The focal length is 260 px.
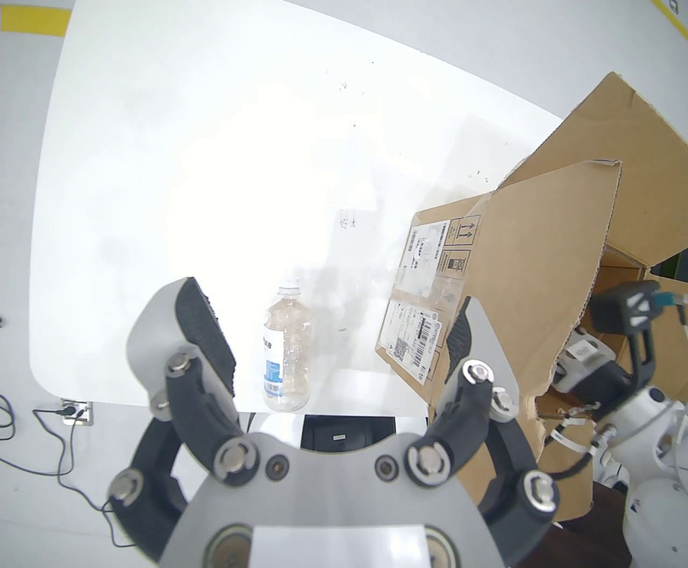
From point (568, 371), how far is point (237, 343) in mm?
415

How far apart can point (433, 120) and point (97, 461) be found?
1.525 meters

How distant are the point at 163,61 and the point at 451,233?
42.6 centimetres

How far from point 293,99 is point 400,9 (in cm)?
98.2

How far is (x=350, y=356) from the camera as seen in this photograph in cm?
42.5

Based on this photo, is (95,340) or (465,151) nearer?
(95,340)

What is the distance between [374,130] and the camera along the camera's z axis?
38.1 centimetres

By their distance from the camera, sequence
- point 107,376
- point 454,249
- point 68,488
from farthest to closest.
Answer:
point 68,488 → point 107,376 → point 454,249

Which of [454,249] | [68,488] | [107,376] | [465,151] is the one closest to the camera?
[454,249]

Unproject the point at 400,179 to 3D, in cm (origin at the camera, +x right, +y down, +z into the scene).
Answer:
(10.4, -16.9, 40.0)

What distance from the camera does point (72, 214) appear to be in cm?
31.0

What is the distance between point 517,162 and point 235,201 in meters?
0.489

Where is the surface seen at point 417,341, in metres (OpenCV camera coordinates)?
(0.100, 0.066, 0.308)

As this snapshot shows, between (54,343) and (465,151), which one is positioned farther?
(465,151)

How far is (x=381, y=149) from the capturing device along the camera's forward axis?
1.270 ft

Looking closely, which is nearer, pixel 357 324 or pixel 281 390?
pixel 281 390

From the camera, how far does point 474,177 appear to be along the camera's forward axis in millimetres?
429

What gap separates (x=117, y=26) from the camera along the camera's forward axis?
287 mm

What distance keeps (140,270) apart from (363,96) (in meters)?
0.402

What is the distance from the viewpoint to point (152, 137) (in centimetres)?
32.0

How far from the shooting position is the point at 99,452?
0.910m

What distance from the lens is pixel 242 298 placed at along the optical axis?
37.4cm

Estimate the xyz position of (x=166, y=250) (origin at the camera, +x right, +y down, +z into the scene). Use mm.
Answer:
(-228, -50, 343)
